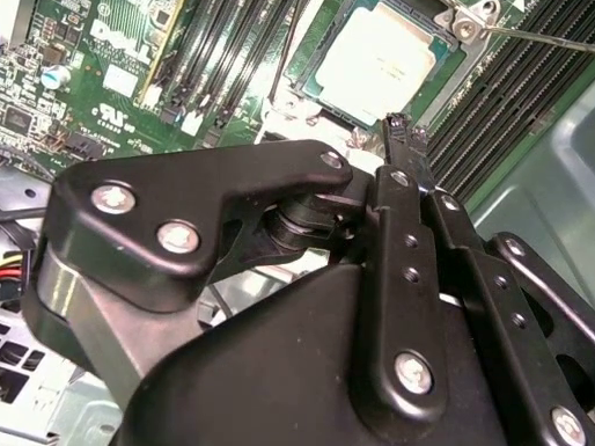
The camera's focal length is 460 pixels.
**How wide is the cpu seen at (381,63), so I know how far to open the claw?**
Just about 1.7 inches.

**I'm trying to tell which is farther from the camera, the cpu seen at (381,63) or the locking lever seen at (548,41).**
It's the cpu.

